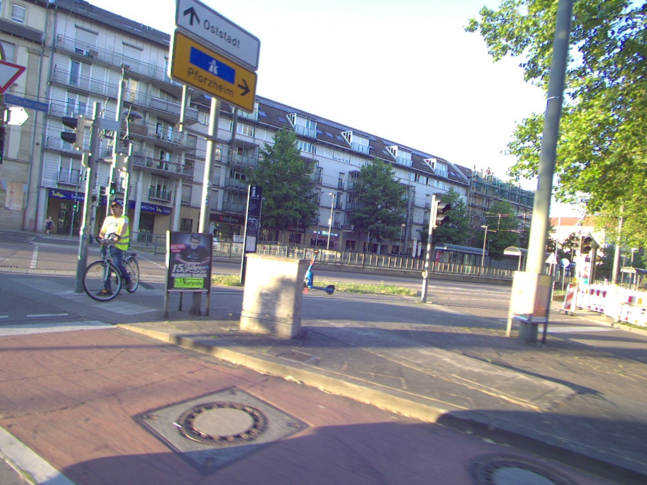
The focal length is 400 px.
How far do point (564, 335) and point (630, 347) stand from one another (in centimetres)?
135

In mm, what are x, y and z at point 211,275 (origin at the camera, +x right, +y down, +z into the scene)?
(-1759, 494, 6263)

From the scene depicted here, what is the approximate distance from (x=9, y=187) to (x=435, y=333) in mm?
39055

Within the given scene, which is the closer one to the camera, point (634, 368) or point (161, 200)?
point (634, 368)

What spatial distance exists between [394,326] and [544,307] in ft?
9.68

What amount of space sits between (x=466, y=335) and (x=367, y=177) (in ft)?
161

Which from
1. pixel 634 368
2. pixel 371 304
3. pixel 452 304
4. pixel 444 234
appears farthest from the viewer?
pixel 444 234

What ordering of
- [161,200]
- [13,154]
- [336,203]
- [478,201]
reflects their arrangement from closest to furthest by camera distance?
[13,154], [161,200], [336,203], [478,201]

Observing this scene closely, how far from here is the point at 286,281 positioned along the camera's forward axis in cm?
527

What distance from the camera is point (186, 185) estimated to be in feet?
150

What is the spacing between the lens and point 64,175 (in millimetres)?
35601

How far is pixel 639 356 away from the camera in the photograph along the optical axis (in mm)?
8043

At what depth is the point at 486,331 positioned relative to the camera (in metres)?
7.90

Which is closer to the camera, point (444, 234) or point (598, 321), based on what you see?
point (598, 321)

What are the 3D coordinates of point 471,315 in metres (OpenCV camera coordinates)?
(4.18, 1.99, 11.16)

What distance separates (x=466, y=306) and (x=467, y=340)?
7.86 m

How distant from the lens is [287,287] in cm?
527

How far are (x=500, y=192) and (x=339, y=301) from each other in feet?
248

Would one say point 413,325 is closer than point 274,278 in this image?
No

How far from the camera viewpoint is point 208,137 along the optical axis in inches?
242

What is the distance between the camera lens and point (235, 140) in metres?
6.44

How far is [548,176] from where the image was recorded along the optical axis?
738 cm

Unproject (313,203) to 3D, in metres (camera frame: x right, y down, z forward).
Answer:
(-1.25, -5.05, 53.61)
